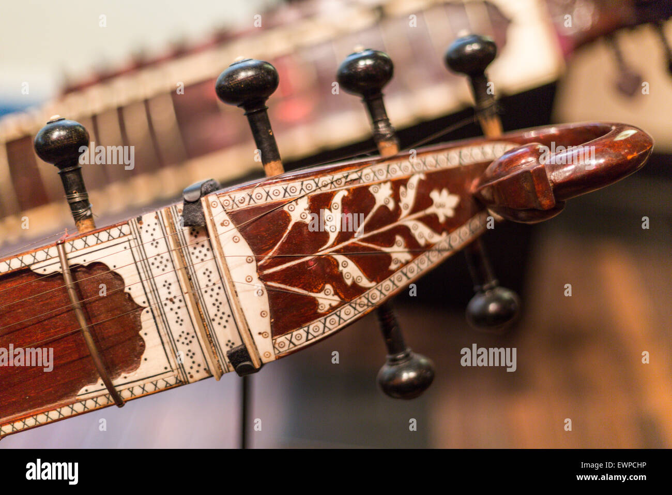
How wide is the carved scroll at headstock end, so I know how far to open the claw?
Probably around 1.3 inches.
Size comparison between the carved scroll at headstock end and the sitar headstock, please. Which is bigger?
bigger is the sitar headstock
If you stretched a string from the sitar headstock seen at (369, 214) straight to the carved scroll at headstock end seen at (560, 168), how long would it be?
Best guess: 3.4 inches.
